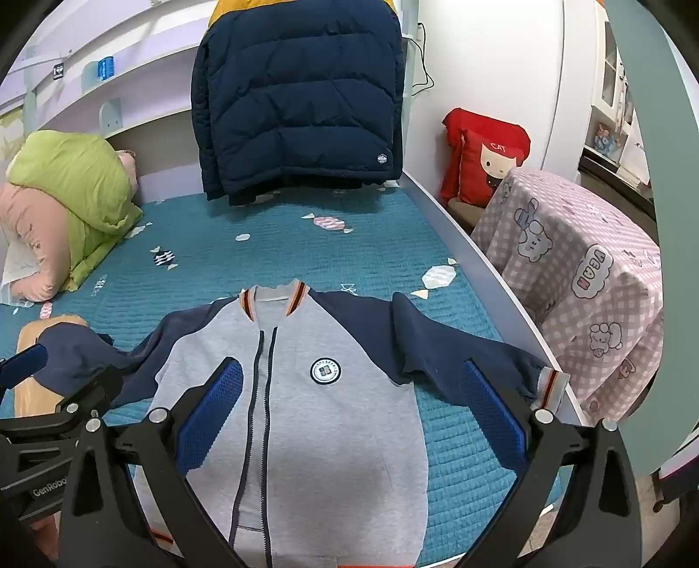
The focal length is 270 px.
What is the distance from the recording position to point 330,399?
1.233 feet

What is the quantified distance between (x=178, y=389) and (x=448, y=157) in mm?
1264

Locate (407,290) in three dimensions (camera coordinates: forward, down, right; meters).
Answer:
(0.568, 0.014, 0.123)

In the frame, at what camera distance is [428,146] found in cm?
102.7

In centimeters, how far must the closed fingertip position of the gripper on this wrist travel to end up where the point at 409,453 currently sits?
27.4

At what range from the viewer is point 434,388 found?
394 millimetres

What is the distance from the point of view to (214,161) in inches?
24.90

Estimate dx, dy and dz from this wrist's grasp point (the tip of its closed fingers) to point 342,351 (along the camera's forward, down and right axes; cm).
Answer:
(31.9, 7.8, -1.4)

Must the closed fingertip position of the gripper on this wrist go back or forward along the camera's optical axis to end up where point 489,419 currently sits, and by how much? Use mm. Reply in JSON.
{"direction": "back", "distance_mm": 50}

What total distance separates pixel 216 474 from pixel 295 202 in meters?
0.818

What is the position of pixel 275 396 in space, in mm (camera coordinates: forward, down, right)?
(367, 168, -112)

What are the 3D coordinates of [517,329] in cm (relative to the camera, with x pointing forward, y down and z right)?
(42.2, 8.4, 30.9)

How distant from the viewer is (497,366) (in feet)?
1.305

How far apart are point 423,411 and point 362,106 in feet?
2.167

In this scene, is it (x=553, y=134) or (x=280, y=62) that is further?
(x=553, y=134)

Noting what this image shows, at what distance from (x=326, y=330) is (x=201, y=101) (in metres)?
0.646

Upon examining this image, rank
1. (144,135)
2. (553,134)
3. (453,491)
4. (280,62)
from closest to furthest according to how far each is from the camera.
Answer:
(453,491) → (280,62) → (144,135) → (553,134)

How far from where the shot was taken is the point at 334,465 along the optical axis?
0.970 feet

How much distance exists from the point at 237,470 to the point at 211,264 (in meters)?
0.507

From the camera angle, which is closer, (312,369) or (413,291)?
(312,369)

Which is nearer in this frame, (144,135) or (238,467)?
(238,467)

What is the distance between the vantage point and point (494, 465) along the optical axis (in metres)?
0.286

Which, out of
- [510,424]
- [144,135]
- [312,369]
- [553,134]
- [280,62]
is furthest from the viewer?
[553,134]

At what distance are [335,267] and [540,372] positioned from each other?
48.1 cm

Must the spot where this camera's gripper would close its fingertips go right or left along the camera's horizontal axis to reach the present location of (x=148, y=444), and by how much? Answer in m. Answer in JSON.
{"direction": "left", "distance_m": 0.059}

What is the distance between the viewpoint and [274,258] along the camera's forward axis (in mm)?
650

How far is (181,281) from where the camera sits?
57.4 centimetres
